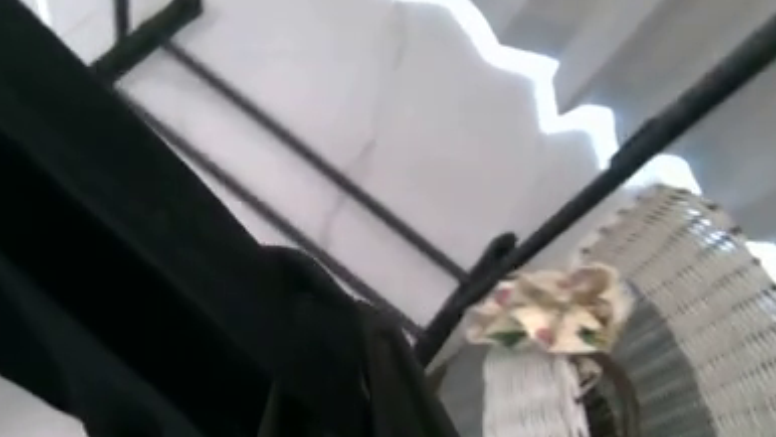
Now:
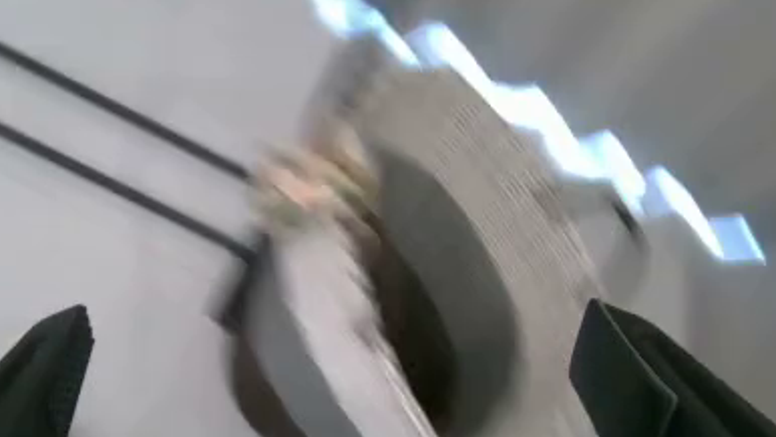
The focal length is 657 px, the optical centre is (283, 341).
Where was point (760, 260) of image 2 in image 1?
out of view
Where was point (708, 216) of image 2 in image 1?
out of view
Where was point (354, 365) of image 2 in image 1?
out of view
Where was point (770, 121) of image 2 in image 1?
out of view
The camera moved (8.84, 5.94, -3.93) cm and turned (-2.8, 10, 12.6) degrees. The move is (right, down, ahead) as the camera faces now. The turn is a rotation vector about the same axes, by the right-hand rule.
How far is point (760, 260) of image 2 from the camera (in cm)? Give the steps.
Same point in image 1: out of view, so can't triangulate
Estimated depth ~ 141.3 cm
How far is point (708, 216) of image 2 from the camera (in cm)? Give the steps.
Same point in image 1: out of view, so can't triangulate
Estimated depth ~ 148.5 cm
